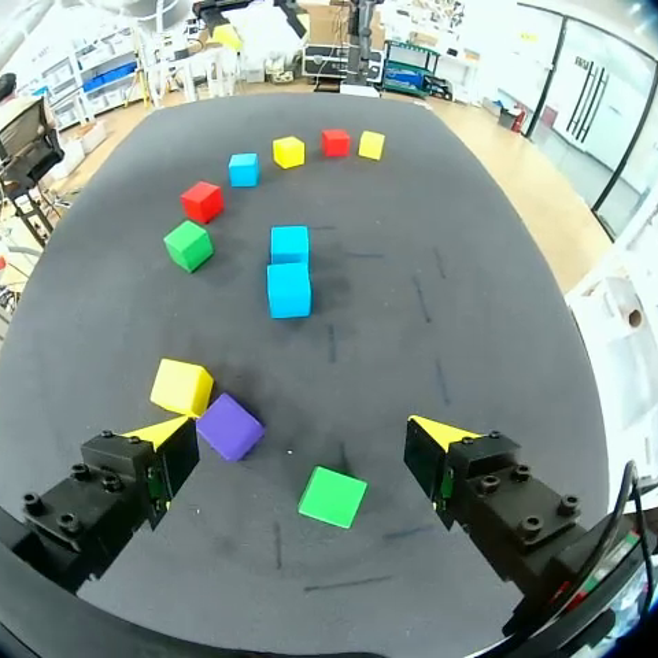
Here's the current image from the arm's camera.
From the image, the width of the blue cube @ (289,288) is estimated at 30 millimeters.
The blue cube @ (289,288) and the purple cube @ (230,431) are 104 millimeters apart.
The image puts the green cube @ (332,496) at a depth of 137 millimeters.
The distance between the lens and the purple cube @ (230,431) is 153 millimeters.
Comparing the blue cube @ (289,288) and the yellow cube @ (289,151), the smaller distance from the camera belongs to the blue cube.
